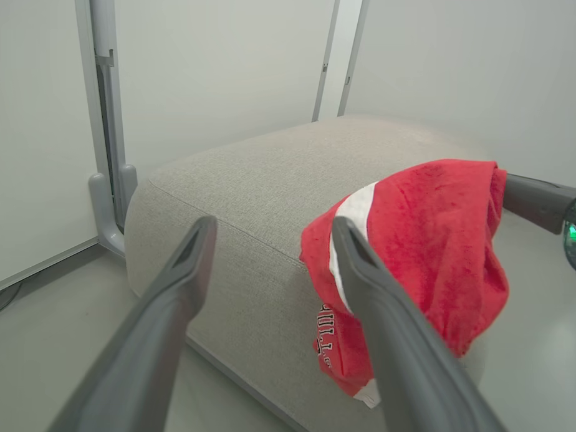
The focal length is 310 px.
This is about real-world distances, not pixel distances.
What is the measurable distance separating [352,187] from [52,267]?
0.751m

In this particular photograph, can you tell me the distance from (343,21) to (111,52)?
1080mm

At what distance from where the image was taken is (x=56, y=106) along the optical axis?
549 millimetres

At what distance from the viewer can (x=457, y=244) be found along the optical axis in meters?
0.177

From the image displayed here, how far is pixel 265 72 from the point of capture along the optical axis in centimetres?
105.6

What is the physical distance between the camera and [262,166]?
20.04 inches

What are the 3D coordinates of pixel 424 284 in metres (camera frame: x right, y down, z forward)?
(0.086, 0.043, 0.191)

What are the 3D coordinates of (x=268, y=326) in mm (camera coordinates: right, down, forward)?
(-23, 135, 372)

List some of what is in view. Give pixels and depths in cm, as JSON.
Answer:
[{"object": "clothing", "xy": [433, 238], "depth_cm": 19.3}]

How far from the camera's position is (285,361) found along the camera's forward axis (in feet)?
1.230

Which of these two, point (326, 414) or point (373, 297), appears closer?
point (373, 297)

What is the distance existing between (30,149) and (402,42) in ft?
4.316

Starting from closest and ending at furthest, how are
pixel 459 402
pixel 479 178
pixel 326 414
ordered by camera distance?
pixel 459 402 < pixel 479 178 < pixel 326 414

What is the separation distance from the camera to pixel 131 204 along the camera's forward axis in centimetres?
50.0

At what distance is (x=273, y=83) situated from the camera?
3.687 feet

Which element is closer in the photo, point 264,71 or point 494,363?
point 494,363

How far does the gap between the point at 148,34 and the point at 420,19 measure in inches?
41.05

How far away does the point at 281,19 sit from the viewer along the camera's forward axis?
3.309 ft
